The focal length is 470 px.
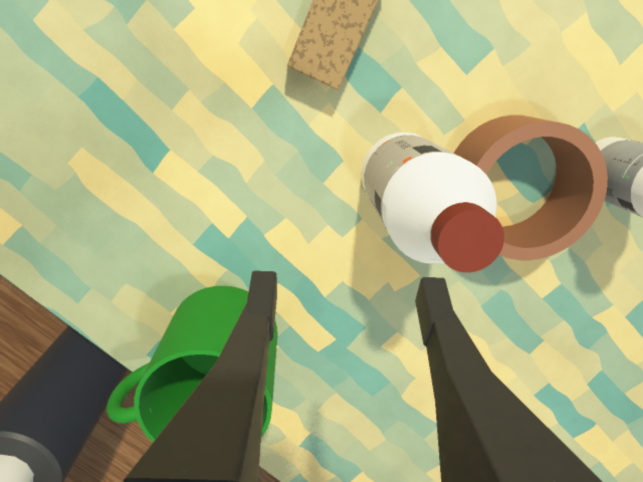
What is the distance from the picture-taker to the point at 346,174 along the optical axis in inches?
13.81

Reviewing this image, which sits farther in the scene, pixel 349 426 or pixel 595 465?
pixel 595 465

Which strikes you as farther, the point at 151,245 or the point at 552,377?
the point at 552,377

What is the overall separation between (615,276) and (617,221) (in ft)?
0.161

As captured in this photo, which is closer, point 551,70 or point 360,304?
point 551,70

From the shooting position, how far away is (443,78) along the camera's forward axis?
33.1 centimetres

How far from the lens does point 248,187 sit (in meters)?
0.351

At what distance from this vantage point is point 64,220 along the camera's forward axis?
35.2 cm

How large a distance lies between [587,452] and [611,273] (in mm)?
189

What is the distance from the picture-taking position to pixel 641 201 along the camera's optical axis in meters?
0.292

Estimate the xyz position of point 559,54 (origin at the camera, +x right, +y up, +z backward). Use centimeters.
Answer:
(16.6, 13.0, -32.9)

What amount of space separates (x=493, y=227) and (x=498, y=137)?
0.387 ft

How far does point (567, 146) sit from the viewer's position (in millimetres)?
319

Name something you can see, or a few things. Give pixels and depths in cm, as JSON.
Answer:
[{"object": "bottle", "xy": [433, 203], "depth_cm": 22.7}, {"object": "mug", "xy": [181, 376], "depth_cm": 37.7}, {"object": "box", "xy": [331, 38], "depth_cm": 29.5}]

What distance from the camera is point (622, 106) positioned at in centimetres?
34.4

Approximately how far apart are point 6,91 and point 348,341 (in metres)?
0.312

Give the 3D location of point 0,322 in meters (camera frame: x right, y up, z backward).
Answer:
(-0.425, -0.108, -0.623)

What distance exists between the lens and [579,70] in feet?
1.094
